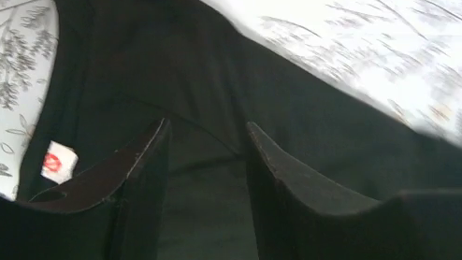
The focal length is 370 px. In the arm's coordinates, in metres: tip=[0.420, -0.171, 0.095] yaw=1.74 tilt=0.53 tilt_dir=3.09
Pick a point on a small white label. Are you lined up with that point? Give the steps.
Small white label: pixel (57, 161)
Where the gripper would land: (191, 73)
Gap right in the image ≈ -0.085 m
Gap up in the image ≈ -0.058 m
Image right, in the arm's axes = (cos(yaw), sin(yaw)) = (cos(1.74), sin(1.74)) = (-0.168, 0.986)
Image up, in the arm's axes = (-sin(yaw), cos(yaw)) = (-0.986, -0.168)
Move = gap right × image right + gap up × image up = -0.085 × (-0.168, 0.986) + (-0.058) × (-0.986, -0.168) = (0.071, -0.074) m
Goal = tip + move = (0.420, -0.171) + (0.071, -0.074) = (0.491, -0.245) m
Distance to move = √(0.071² + (-0.074)²) = 0.103 m
Lined up (within 0.02 m)? 0.103 ≥ 0.02, so no
